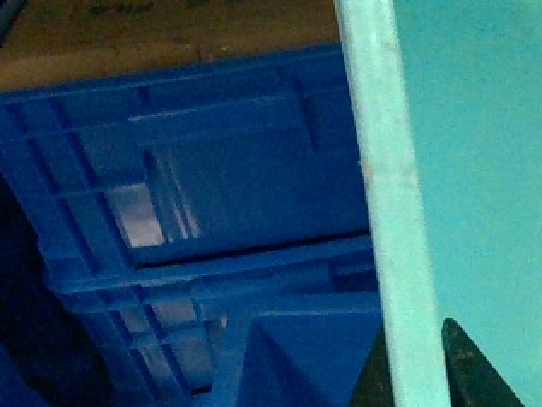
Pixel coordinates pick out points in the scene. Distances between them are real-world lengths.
how far pixel (281, 209) from pixel (219, 93)
Tell me briefly. The straight-line distance between pixel (281, 209) and pixel (219, 93) is 10.1cm.
Would pixel (281, 209) be farther from the viewpoint than pixel (344, 313)? Write 1 for yes and 0 for no. 1
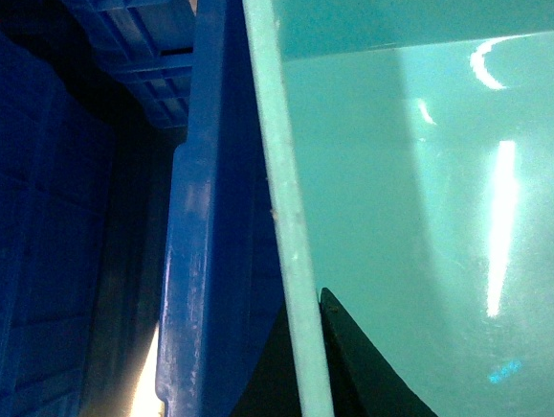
how far pixel (222, 89) from pixel (509, 289)
Tell me briefly. The straight-line distance between pixel (222, 89) and pixel (509, 289) is 15.6cm.
Would pixel (51, 416) be farther from the viewpoint than pixel (400, 209)? Write 1 for yes and 0 for no. 1
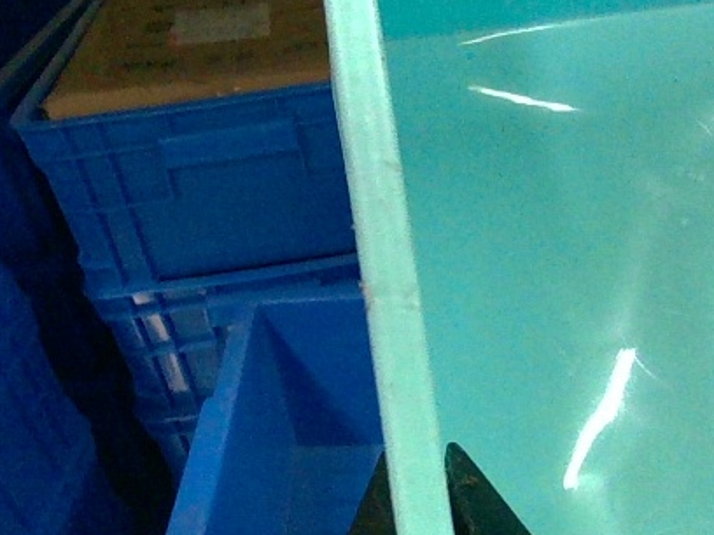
how far pixel (224, 368) from pixel (217, 249)
Tell me briefly. The straight-line distance between pixel (224, 368) and pixel (217, 249) is 15.6cm.
Would pixel (555, 229) be farther from the viewpoint than pixel (217, 249)? Write 1 for yes and 0 for no. 0
